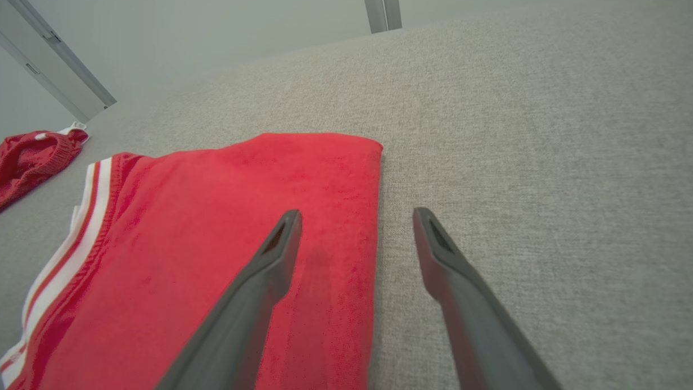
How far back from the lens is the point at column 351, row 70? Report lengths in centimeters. Its depth is about 27.6 cm.
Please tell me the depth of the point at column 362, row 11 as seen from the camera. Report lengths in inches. Estimated at 24.5 in.
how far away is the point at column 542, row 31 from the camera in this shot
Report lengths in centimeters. Looks like 23.5 cm.
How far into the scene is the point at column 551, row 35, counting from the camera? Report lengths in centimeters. Close to 22.5 cm.
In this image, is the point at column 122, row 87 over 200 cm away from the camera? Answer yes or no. no
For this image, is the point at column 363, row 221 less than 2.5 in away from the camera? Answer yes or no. no
